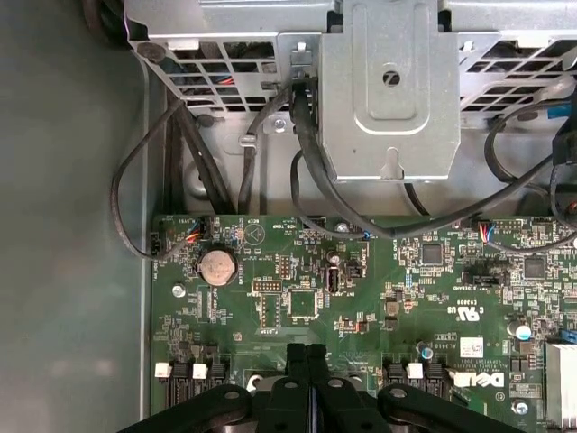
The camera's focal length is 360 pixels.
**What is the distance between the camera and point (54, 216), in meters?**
0.131 m.

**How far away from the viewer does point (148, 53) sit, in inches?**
5.6 in.

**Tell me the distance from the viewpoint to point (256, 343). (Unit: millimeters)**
206 mm.

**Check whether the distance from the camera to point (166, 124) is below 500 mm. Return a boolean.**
True

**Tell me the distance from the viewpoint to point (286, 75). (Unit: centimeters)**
16.4 cm.

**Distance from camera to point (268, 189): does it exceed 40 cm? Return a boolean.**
False

